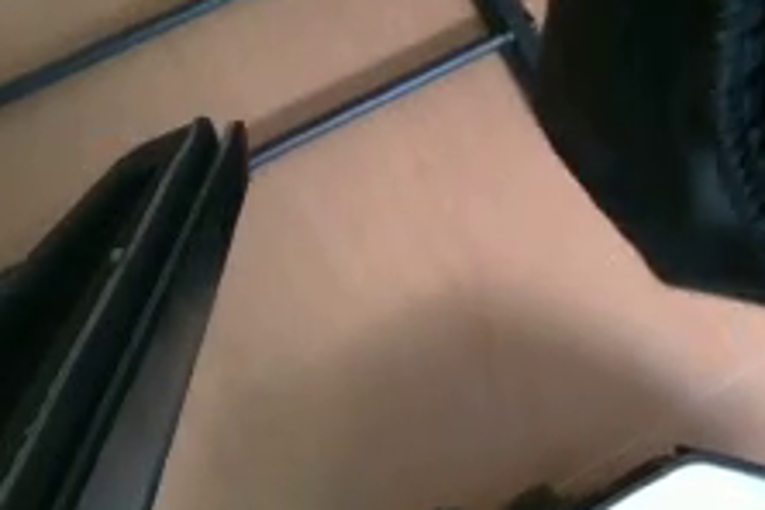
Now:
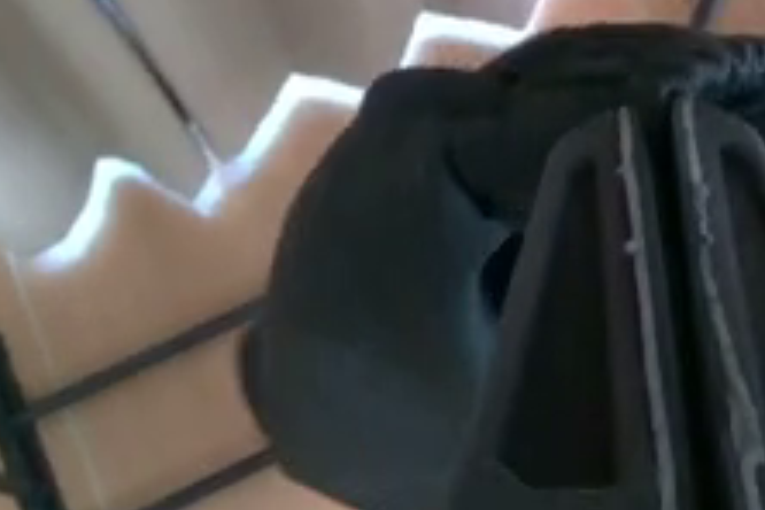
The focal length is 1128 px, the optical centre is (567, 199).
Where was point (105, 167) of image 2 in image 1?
out of view
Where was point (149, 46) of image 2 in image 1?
out of view
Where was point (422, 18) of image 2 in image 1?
out of view
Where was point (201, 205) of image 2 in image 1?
out of view
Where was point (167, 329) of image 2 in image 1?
out of view
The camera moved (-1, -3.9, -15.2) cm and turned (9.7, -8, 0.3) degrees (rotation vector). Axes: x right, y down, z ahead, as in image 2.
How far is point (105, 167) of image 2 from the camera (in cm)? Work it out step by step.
Match in image 1: out of view, so can't triangulate
Estimated depth ≈ 131.8 cm
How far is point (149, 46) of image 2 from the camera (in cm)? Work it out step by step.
Match in image 1: out of view, so can't triangulate
Estimated depth ≈ 109.6 cm
